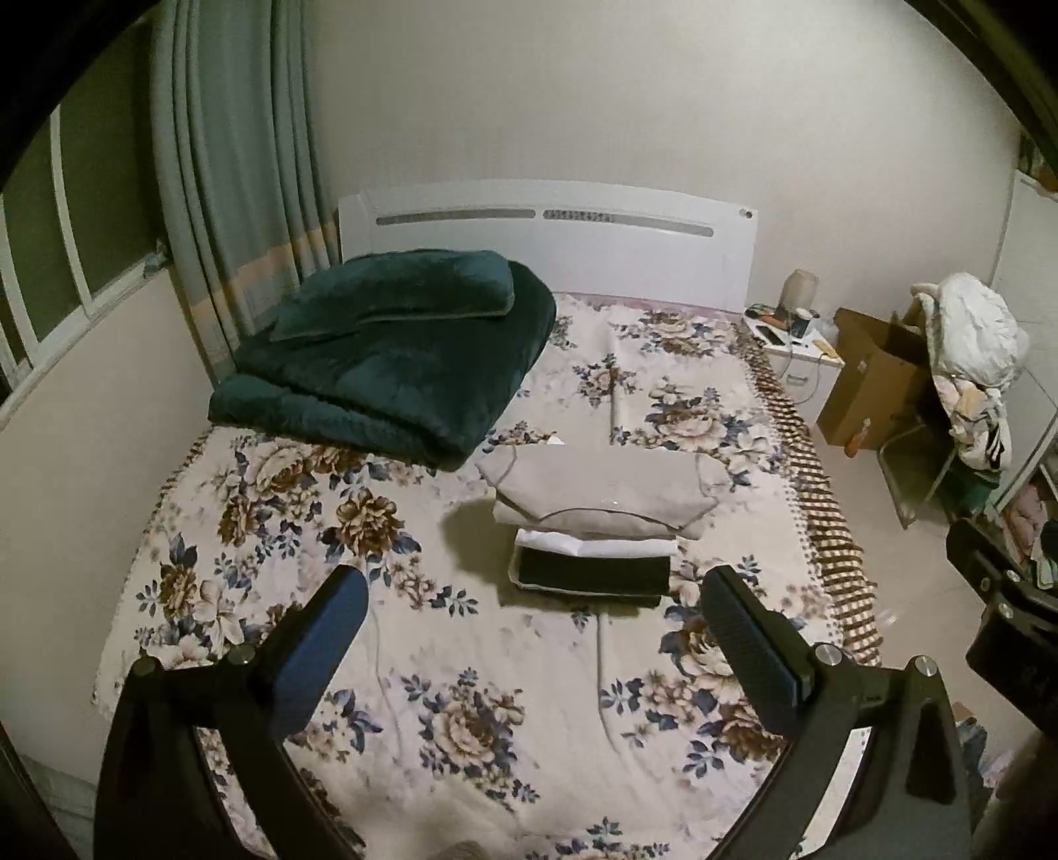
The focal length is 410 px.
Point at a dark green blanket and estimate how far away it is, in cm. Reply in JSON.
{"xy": [409, 389], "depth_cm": 79.4}
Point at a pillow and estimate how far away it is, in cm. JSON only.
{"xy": [402, 285], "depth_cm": 94.9}
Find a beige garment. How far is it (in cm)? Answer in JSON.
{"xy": [622, 491], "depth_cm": 54.3}
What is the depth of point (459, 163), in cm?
125.8
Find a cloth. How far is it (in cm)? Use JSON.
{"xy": [487, 712], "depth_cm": 50.0}
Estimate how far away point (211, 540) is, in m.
0.655
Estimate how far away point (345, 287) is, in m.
0.945
